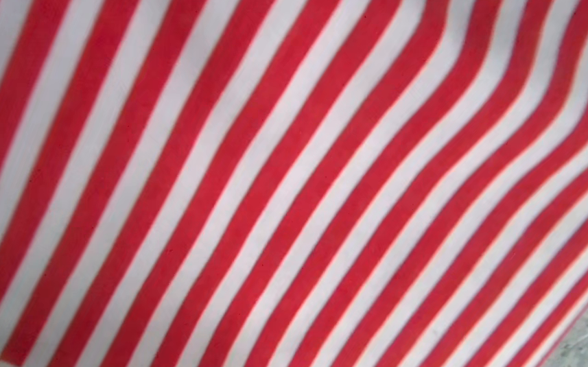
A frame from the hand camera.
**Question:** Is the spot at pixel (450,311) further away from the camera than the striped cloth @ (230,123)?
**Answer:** Yes

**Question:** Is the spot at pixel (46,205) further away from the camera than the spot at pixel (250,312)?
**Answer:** No

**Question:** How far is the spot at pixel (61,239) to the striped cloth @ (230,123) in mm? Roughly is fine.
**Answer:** 44 mm

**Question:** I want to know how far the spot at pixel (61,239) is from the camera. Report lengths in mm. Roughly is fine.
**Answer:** 95 mm

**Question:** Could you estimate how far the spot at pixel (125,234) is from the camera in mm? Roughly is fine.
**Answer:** 100 mm

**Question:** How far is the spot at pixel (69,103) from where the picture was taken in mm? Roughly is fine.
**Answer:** 89 mm

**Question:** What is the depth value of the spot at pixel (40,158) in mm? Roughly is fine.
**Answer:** 90 mm

